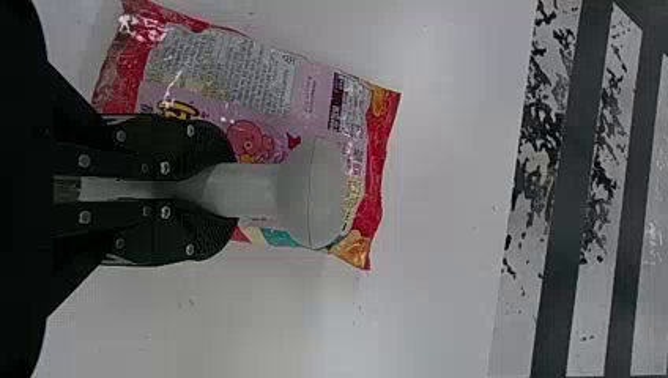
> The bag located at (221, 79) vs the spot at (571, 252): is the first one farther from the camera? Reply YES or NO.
NO.
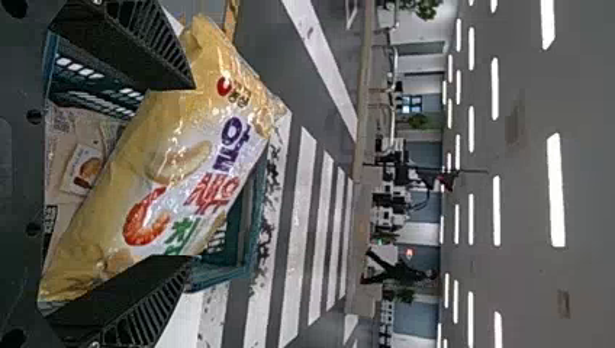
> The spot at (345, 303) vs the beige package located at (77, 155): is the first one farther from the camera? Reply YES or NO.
YES.
